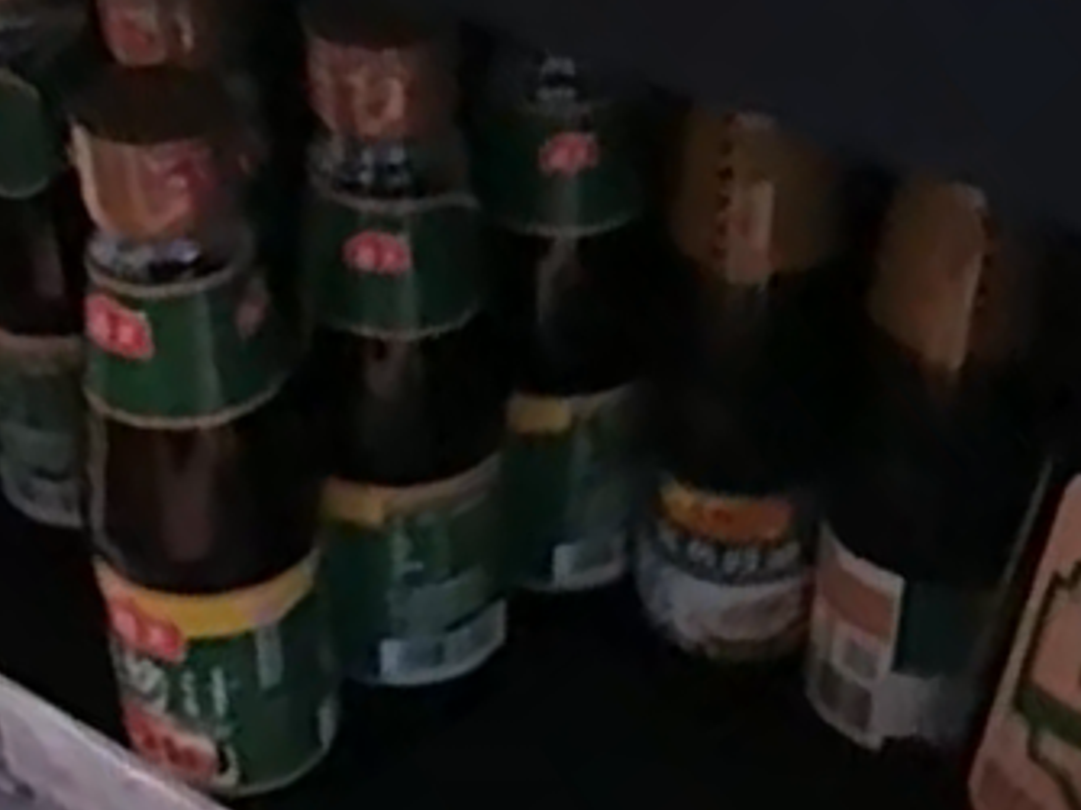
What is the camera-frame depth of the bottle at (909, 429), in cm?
46.9
